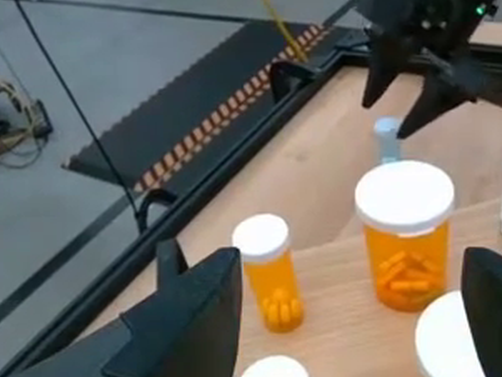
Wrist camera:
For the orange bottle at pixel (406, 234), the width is 3.8 cm.
